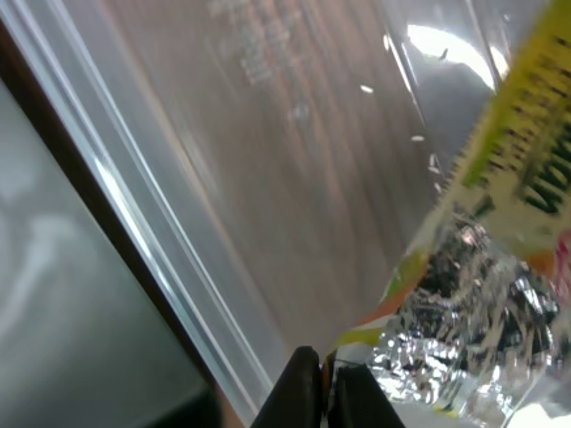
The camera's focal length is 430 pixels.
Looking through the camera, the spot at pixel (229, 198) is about 8.1 in away.
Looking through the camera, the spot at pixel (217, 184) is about 8.1 in away.
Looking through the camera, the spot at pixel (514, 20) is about 8.2 in away.
